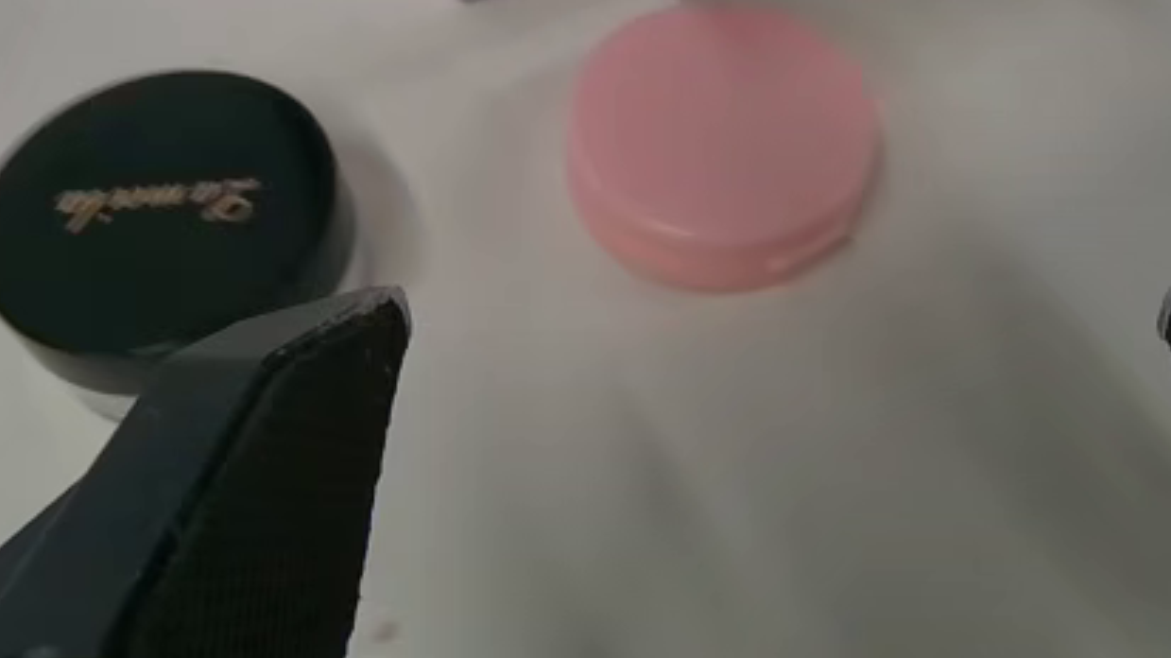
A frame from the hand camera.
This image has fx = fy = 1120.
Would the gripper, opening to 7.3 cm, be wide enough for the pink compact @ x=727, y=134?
Yes.
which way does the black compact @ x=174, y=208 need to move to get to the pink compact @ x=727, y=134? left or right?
right
